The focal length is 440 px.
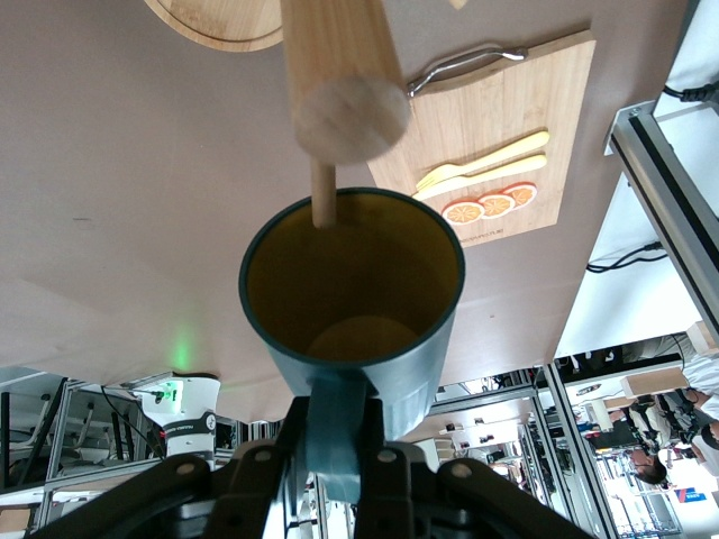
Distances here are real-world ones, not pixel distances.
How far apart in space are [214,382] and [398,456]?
114.2 cm

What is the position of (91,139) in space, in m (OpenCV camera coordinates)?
(-0.272, -0.135, 0.433)

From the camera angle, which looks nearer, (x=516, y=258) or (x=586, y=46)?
(x=586, y=46)

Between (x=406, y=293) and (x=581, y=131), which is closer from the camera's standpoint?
(x=406, y=293)

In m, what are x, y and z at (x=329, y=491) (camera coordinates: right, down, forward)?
(-0.012, 0.081, 0.161)

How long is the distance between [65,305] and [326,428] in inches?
29.52

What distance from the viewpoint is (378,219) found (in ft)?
0.622

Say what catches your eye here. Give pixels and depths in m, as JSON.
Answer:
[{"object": "cup", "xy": [349, 303], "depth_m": 0.234}, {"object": "thin peg", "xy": [324, 191], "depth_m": 0.162}]

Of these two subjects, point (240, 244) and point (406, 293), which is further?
point (240, 244)

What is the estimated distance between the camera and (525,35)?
0.401m

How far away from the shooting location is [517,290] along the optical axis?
937 mm

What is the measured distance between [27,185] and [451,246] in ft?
1.682

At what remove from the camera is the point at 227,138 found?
45.7cm

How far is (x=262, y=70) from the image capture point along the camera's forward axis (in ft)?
1.290

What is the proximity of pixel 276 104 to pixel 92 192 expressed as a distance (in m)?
0.246

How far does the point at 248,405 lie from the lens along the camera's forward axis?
150.2 cm

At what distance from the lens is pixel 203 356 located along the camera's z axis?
3.330ft

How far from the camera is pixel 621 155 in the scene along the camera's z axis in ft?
1.690
